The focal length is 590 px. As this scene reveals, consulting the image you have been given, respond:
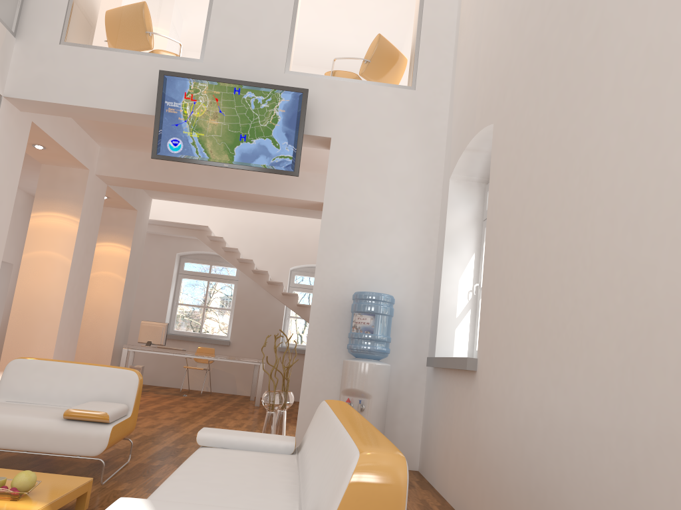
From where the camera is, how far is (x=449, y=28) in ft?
19.6

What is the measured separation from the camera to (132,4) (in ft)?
19.2

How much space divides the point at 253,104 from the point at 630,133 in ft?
12.9

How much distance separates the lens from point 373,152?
5714 millimetres

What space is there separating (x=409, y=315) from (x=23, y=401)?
3.18 m

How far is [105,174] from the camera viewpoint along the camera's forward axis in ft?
26.4

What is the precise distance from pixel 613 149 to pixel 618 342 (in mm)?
759

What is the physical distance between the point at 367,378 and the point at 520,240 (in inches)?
83.5

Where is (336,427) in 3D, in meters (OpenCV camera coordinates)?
(-0.01, 0.66, 2.25)

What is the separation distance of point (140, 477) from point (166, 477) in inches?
6.6

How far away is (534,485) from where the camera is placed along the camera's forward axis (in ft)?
8.76

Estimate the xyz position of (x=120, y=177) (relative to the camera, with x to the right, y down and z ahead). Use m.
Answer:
(-3.00, -1.06, 8.04)

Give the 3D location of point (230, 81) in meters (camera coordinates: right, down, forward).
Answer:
(-1.02, -1.61, 5.47)

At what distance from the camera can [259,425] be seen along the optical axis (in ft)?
23.5

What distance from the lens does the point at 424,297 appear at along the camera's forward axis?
18.0ft

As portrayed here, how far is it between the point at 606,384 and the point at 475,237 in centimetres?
324

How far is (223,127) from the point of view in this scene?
18.1 feet

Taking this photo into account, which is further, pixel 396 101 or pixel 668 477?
pixel 396 101

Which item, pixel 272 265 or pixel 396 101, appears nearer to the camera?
pixel 396 101

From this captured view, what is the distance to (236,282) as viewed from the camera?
12.2 metres

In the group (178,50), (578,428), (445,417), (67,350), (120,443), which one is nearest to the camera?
(578,428)

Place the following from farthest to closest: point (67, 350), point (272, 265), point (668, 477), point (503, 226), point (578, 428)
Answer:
point (272, 265)
point (67, 350)
point (503, 226)
point (578, 428)
point (668, 477)
